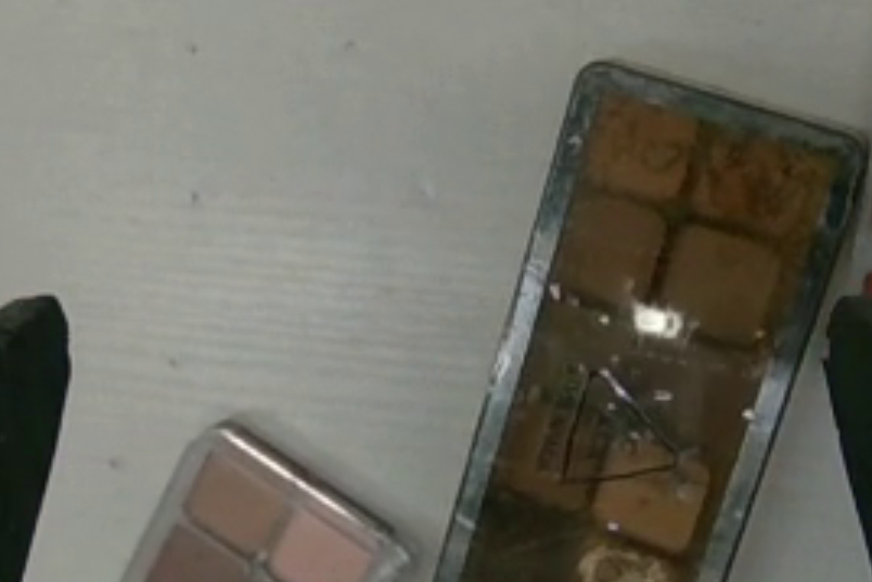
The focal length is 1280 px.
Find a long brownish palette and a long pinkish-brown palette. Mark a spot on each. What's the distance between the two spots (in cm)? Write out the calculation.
Long brownish palette: pixel (694, 209), depth ≈ 22.6 cm
Long pinkish-brown palette: pixel (261, 567), depth ≈ 26.2 cm
Offset in the image plane ≈ 11.1 cm
Depth offset = 26.2 - 22.6 = 3.6 cm
Total distance = sqrt(offset in the image plane^2 + depth offset^2) = sqrt(11.1^2 + 3.6^2) = 11.7 cm
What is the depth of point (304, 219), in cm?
25.3
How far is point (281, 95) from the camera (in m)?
0.252
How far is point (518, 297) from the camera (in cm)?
23.8
